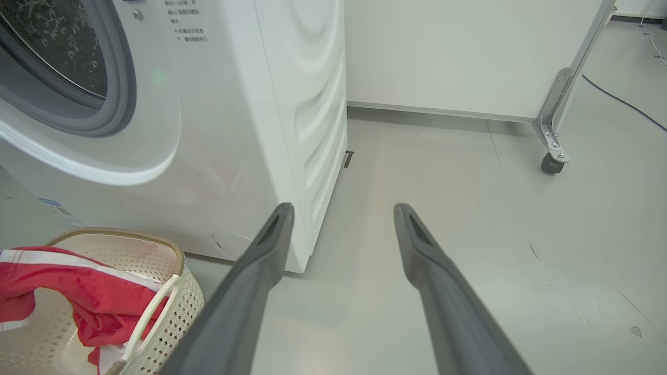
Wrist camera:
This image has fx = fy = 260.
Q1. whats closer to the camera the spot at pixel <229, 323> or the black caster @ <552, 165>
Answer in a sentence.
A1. Between the spot at pixel <229, 323> and the black caster @ <552, 165>, the one more in the foreground is the spot at pixel <229, 323>.

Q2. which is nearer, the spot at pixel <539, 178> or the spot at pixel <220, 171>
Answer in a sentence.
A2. Looking at the spot at pixel <539, 178> and the spot at pixel <220, 171>, the camera sits closer to the spot at pixel <220, 171>.

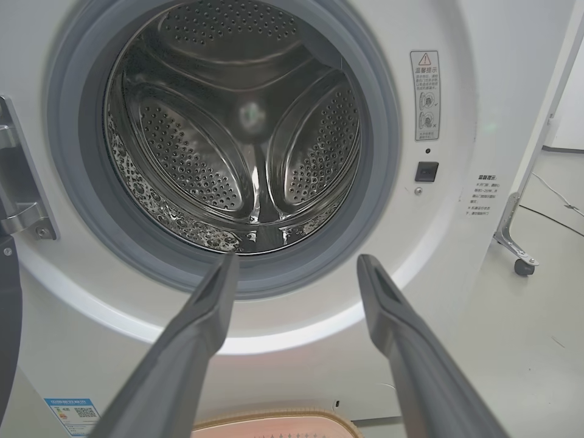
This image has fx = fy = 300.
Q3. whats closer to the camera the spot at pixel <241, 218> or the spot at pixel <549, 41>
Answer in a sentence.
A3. Between the spot at pixel <241, 218> and the spot at pixel <549, 41>, the one more in the foreground is the spot at pixel <549, 41>.

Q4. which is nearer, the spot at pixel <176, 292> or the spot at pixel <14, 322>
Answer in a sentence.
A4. Looking at the spot at pixel <176, 292> and the spot at pixel <14, 322>, the camera sits closer to the spot at pixel <14, 322>.

